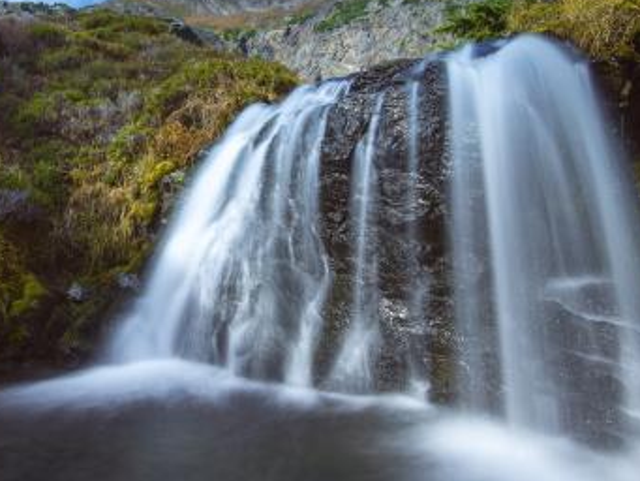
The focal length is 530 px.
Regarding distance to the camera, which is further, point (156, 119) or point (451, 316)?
point (156, 119)

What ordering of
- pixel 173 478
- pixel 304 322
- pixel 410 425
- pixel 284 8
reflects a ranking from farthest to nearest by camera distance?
1. pixel 284 8
2. pixel 304 322
3. pixel 410 425
4. pixel 173 478

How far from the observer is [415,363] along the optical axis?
6.18 m

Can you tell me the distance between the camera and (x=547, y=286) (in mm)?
5893

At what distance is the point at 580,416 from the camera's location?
217 inches

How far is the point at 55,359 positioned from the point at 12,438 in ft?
6.87

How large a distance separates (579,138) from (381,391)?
346cm

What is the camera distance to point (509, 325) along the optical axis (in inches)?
231

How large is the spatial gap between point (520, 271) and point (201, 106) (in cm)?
664

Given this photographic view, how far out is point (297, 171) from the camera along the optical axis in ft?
23.8

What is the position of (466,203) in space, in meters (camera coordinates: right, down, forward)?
(1.50, -0.42, 6.10)

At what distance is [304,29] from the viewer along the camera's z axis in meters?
49.2

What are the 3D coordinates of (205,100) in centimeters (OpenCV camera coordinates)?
(-233, -285, 1033)

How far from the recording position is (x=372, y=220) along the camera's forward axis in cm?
649

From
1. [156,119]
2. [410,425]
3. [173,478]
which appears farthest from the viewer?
[156,119]

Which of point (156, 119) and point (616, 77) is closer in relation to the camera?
point (616, 77)

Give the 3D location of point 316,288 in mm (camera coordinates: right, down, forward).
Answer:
(-97, 577, 6844)

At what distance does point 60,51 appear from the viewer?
48.7 ft

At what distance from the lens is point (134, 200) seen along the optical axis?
28.6 ft

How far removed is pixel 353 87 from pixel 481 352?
3585mm

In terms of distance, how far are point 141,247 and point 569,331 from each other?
5772mm

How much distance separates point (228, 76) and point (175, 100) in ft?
4.28

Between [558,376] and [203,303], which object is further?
[203,303]
